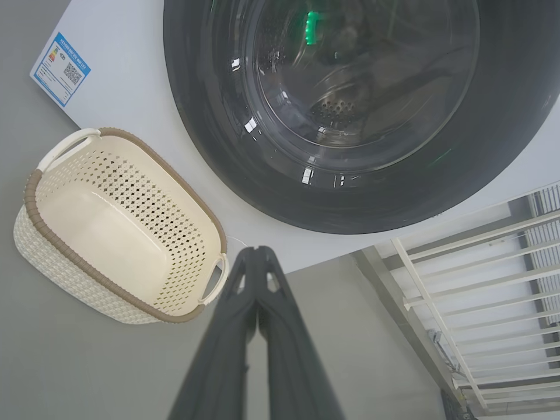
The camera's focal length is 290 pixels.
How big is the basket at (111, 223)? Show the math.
True span ≈ 28.2 cm
Edge pixels: (39, 162), (205, 304)
Apparent span = √((205 - 39)² + (304 - 162)²) = 218 px
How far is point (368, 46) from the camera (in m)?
0.37
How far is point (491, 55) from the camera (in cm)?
30.8
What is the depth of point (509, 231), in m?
1.22
